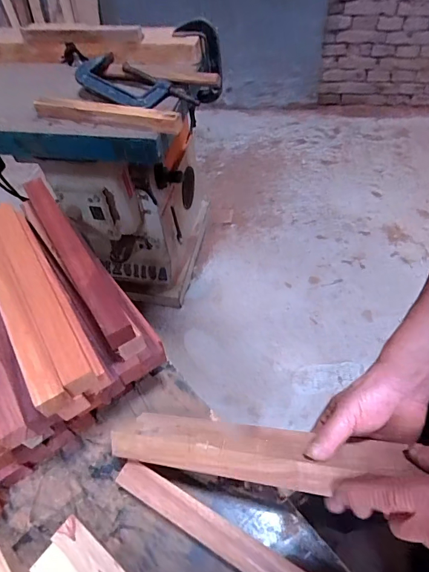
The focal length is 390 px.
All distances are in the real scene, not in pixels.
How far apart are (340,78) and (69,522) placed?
2.31 metres

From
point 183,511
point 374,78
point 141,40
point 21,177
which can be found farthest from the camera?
point 374,78

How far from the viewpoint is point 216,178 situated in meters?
1.94

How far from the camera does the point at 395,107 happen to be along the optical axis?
7.096ft

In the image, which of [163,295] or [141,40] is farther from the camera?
[163,295]

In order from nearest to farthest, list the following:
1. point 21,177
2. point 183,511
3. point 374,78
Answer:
1. point 183,511
2. point 21,177
3. point 374,78

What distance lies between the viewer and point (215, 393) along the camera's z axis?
4.039ft

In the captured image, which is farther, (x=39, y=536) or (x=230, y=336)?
(x=230, y=336)

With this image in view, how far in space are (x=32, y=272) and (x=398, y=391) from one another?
43.0 cm

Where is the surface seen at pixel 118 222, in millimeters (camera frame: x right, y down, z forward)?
(-282, -187, 1147)

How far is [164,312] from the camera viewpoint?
4.653 ft

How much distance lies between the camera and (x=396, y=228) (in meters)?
1.69

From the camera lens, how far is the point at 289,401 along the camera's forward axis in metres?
1.21

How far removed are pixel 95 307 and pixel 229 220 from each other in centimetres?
134.8

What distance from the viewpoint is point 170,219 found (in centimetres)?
134.7

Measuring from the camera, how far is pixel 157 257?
4.651ft

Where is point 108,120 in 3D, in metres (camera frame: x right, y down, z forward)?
(-0.210, -0.330, 0.776)

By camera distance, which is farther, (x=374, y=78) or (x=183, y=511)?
(x=374, y=78)

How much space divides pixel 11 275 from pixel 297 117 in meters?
2.11

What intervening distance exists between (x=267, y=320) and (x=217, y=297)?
20.7 centimetres

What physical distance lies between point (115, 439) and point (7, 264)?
0.25 meters

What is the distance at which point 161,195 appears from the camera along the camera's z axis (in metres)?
1.24

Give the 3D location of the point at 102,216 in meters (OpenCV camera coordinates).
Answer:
(-0.318, -0.198, 1.109)
